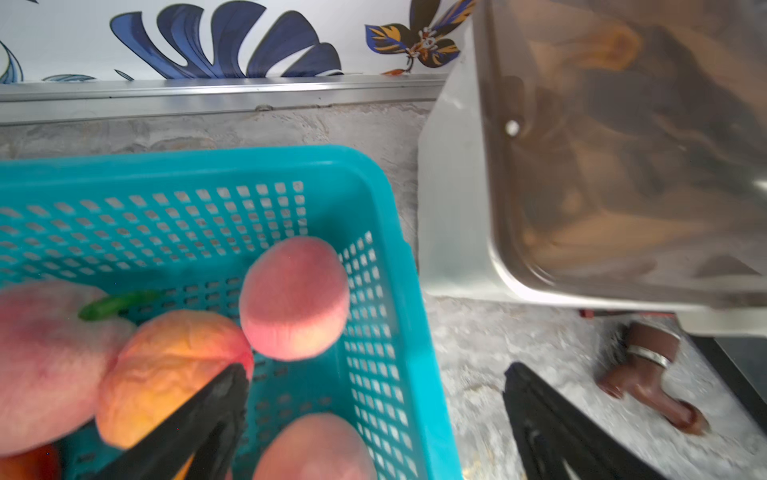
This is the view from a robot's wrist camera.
L/R offset to the orange-yellow peach at (165, 375) from the tips? Answer in mm.
Left: 110 mm
Does the TCP fall short of the orange-yellow peach at (165, 375) after 60 mm along its heading? Answer yes or no.
No
